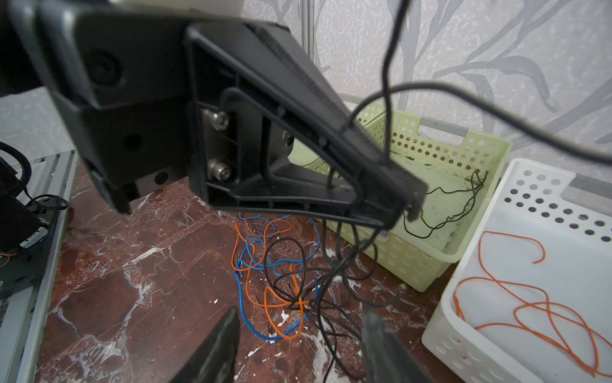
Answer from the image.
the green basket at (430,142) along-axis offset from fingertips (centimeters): 37
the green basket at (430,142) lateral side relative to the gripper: right
